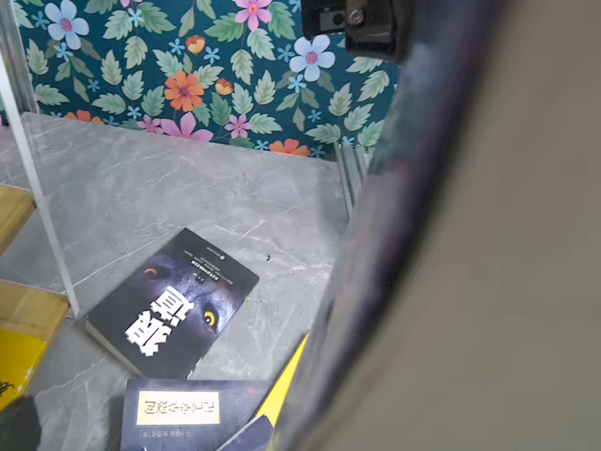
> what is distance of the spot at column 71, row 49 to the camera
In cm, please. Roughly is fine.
I'd say 69 cm.
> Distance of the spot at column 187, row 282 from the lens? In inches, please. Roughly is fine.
Roughly 20 in from the viewpoint.
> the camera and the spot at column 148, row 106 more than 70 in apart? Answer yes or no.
no
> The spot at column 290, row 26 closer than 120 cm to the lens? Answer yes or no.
yes
